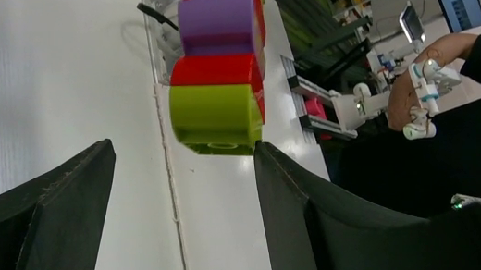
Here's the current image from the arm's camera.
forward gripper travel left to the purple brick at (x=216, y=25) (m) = 0.038
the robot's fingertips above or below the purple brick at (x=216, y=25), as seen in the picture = below
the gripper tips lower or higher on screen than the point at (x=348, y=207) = higher
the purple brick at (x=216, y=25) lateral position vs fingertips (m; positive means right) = 0.015
